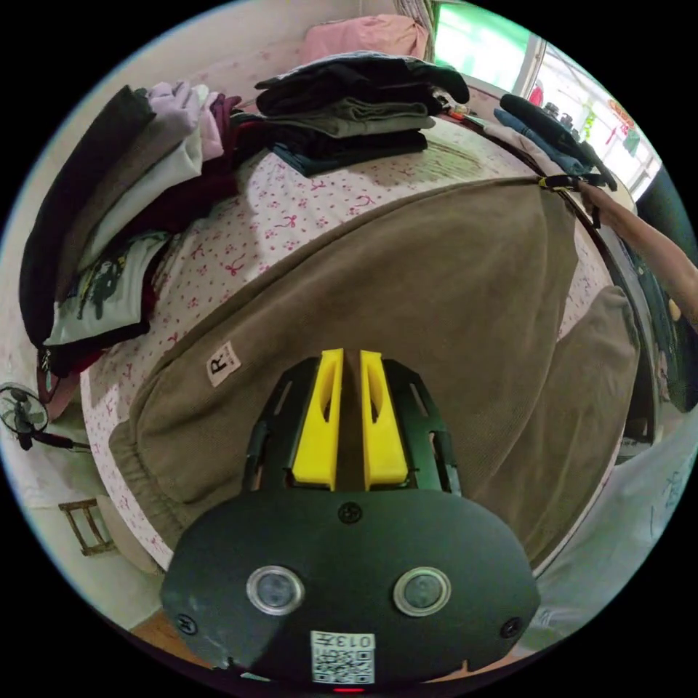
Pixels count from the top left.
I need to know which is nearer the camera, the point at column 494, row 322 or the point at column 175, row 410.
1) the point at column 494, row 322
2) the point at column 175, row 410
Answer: 2
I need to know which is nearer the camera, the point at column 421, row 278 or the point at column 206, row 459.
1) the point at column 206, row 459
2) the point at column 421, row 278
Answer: 1
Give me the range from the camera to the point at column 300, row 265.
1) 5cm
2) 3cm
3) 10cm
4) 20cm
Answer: 4
